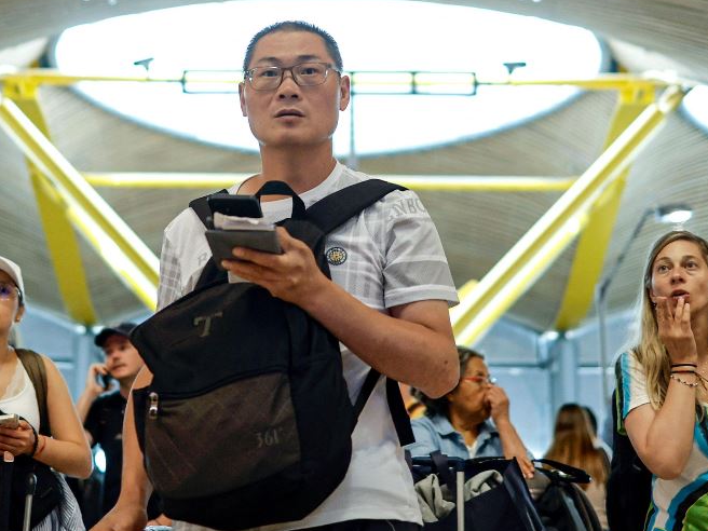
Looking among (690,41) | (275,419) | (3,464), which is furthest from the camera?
(690,41)

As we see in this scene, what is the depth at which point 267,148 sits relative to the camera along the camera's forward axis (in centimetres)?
247

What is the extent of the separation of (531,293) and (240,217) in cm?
3008

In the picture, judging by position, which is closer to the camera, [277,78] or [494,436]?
[277,78]

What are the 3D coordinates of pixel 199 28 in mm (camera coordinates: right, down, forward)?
(-2647, -4049, 21597)

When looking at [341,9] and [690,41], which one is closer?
[690,41]

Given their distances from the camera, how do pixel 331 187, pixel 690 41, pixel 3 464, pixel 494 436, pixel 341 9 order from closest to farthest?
pixel 331 187, pixel 3 464, pixel 494 436, pixel 690 41, pixel 341 9

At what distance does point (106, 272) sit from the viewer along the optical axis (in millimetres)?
30800

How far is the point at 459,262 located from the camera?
31.8m

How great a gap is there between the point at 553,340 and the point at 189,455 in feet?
101

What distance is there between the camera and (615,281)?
29.6 metres

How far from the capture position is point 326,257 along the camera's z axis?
2276mm

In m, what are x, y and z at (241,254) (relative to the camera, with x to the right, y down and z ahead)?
(-0.18, -0.02, 2.03)

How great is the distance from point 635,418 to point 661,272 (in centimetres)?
50

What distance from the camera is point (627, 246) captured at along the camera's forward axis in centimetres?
2795

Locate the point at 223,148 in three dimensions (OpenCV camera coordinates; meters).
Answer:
(-2.83, -2.55, 27.45)

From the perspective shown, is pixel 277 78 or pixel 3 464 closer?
pixel 277 78

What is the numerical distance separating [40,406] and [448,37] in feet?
61.2

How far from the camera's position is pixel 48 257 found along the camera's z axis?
28.9 metres

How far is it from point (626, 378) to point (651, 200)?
893 inches

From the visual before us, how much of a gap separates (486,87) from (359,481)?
20.9m

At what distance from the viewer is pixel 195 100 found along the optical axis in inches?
1045

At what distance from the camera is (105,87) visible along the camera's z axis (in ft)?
82.4
